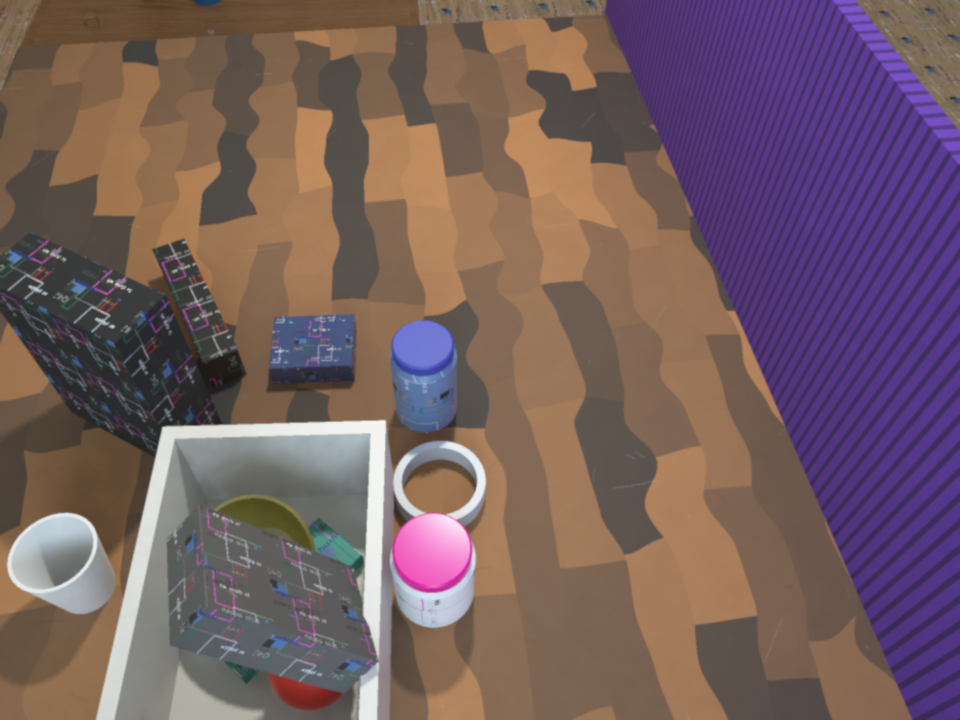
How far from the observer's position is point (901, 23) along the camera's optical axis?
278.9 centimetres

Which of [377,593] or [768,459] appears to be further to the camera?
[768,459]

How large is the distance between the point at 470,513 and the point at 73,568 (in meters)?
0.380

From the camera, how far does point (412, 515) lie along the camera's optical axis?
0.777m

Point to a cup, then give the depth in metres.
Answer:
(60, 561), 0.740 metres

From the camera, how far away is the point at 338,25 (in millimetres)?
1515

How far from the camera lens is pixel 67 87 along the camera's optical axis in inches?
48.18

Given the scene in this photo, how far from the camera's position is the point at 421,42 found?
1.318m

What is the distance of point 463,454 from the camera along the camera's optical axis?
0.819 metres

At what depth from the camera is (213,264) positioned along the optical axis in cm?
100.5

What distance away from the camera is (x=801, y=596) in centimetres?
76.0

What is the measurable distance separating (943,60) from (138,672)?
2.991 metres

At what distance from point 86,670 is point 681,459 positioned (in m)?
0.604

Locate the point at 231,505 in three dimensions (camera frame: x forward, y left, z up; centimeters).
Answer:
(69.3, 21.6, -12.6)

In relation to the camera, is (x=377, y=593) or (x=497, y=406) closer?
(x=377, y=593)

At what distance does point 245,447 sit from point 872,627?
0.604m

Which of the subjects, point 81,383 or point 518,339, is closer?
point 81,383

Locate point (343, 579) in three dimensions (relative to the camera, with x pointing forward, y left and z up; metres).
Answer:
(0.636, 0.109, -0.175)
